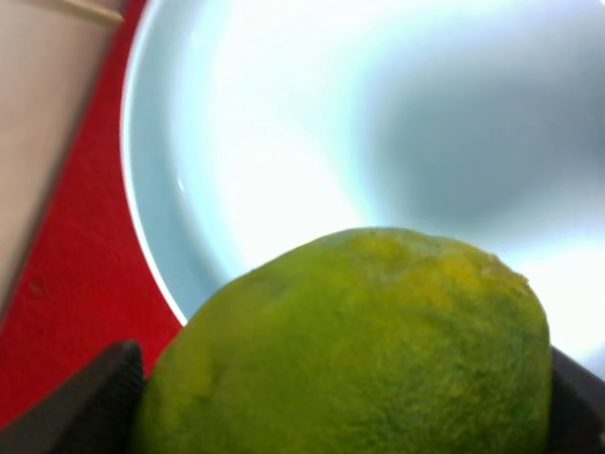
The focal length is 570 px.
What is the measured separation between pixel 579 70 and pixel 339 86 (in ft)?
0.280

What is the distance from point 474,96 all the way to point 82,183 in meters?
0.168

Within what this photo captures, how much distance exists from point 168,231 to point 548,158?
14.7 centimetres

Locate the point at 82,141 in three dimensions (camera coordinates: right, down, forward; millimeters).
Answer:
(-98, -39, 251)

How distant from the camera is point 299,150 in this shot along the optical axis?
0.755 feet

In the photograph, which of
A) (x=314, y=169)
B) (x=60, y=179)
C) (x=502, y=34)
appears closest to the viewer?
(x=502, y=34)

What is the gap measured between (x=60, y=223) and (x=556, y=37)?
0.217 metres

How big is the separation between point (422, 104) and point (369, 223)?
0.050 meters

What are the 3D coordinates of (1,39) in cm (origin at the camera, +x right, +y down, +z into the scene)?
(-11.6, -7.3, 21.9)

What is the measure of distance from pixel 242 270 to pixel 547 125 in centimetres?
13.0

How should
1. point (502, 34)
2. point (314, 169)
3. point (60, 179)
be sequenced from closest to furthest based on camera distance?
point (502, 34) → point (314, 169) → point (60, 179)

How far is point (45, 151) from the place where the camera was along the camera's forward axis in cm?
25.0

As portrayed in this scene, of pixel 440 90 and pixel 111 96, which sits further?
pixel 111 96

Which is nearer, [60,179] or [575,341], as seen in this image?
[575,341]

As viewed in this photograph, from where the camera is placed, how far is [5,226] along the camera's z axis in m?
0.254

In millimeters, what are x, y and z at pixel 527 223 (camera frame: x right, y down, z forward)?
(83, -3, 217)

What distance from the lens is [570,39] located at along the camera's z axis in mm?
202

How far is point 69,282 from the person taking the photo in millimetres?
265

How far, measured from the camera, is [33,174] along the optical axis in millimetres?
251

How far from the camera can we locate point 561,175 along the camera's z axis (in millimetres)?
212

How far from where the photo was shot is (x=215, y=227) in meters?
0.238

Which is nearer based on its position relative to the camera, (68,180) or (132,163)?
(132,163)

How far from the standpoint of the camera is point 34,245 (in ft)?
0.874
